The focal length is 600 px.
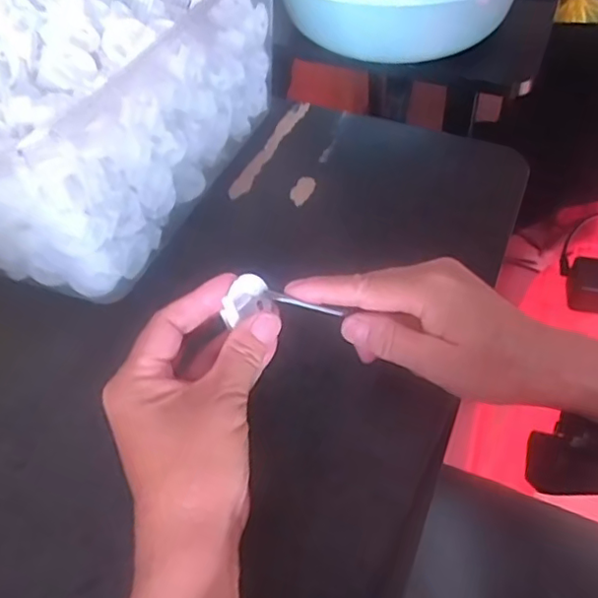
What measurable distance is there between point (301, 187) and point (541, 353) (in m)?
0.25

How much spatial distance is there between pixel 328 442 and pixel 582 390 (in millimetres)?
143

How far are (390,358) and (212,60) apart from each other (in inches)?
10.36

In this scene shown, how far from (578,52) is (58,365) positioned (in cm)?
82.9

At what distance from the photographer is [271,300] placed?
1.096ft

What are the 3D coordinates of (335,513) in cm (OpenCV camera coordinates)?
(2.0, 11.4, 32.6)

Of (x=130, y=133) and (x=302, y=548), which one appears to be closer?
(x=302, y=548)

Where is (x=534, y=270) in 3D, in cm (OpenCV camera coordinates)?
(54.3, -6.5, 133.2)

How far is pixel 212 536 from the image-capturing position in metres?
0.26

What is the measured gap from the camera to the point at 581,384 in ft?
0.99

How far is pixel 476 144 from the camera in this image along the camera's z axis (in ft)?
1.65

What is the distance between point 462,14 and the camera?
1.661 ft

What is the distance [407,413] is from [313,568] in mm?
98

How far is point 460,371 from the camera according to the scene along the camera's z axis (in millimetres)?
307

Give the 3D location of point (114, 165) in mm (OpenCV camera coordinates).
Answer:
(-112, -83, 375)

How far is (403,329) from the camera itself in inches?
12.67

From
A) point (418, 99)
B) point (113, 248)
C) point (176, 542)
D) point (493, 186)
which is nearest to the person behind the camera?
point (176, 542)

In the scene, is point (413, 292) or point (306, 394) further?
point (306, 394)

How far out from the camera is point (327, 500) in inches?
13.00

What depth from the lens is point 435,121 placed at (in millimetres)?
779

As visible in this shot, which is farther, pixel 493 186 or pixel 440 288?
pixel 493 186

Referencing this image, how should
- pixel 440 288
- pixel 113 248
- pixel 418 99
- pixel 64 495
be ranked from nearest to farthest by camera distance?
pixel 440 288 < pixel 64 495 < pixel 113 248 < pixel 418 99

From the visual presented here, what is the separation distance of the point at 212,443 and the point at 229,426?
0.01 m
